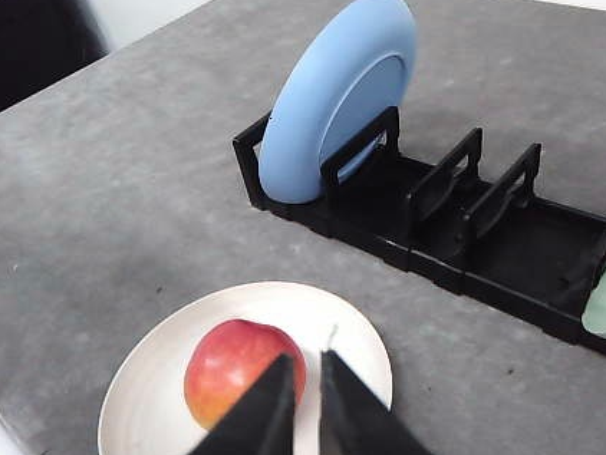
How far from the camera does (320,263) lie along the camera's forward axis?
1.824ft

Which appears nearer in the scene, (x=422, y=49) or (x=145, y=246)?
(x=145, y=246)

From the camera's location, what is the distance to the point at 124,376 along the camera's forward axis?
0.471 meters

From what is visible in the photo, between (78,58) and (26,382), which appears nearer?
(26,382)

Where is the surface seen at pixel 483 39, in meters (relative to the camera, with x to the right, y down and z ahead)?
(0.220, -0.229, 0.790)

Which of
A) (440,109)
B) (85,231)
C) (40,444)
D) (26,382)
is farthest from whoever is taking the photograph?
(440,109)

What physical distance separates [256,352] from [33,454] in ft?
0.626

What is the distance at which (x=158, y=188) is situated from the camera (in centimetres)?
68.5

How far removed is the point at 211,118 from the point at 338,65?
33.7 centimetres

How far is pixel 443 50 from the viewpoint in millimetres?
790

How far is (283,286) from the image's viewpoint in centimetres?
51.1

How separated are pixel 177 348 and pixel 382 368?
15.9 cm

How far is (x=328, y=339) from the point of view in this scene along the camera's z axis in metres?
0.482

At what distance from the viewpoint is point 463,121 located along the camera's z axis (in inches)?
26.48

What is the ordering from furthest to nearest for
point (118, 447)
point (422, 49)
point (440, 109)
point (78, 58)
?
point (78, 58)
point (422, 49)
point (440, 109)
point (118, 447)

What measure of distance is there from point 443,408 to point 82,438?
25.5 cm

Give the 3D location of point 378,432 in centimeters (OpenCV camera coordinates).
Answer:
(1.1, 2.9, 9.3)

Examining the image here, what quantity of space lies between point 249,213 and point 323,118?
0.554ft

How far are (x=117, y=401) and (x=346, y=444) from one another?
1.328 ft

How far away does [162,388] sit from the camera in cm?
47.9

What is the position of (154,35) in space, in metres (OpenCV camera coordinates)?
(-0.228, -0.296, 0.997)

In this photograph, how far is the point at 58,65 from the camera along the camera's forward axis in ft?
5.807

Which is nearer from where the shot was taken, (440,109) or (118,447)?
(118,447)
